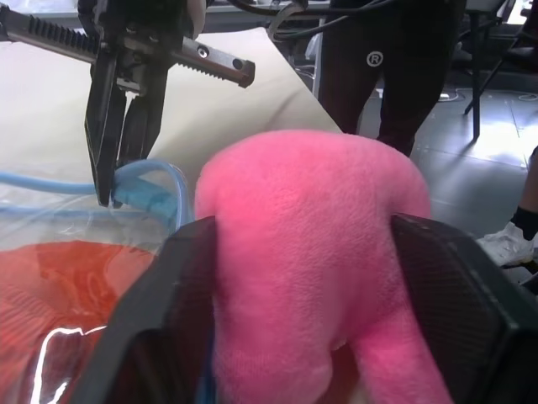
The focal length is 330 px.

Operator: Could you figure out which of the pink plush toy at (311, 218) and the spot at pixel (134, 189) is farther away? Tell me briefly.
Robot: The spot at pixel (134, 189).
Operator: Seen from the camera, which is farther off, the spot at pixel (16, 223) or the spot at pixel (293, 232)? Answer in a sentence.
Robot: That's the spot at pixel (16, 223).
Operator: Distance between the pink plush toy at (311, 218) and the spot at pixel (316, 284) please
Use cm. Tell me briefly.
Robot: Somewhere around 1.6 cm.
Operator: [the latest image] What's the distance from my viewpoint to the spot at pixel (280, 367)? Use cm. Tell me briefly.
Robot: About 7.9 cm.
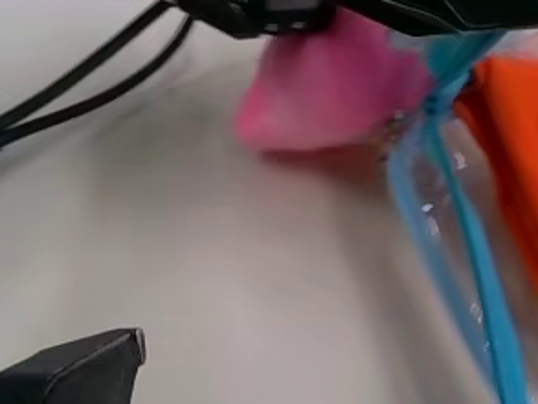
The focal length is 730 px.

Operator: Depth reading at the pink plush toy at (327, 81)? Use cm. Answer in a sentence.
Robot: Its depth is about 22.3 cm.
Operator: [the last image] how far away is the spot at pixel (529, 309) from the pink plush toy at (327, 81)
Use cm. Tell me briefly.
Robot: ~9.0 cm
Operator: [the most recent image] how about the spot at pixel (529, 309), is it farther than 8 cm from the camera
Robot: Yes
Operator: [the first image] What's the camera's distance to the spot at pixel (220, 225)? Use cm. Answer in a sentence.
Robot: It's 9.1 cm away.
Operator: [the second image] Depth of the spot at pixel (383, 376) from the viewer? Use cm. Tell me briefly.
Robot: Maybe 19.5 cm.
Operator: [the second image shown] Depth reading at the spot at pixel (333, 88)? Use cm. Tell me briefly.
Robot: 22.3 cm from the camera.
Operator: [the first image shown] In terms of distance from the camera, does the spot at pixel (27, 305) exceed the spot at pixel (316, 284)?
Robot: Yes
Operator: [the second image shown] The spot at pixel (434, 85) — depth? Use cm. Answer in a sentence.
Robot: I'd say 21.9 cm.
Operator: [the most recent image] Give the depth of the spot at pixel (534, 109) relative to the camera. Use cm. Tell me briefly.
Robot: Approximately 22.5 cm.
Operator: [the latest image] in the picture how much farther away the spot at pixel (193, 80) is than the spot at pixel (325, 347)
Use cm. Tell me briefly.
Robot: About 12.1 cm.
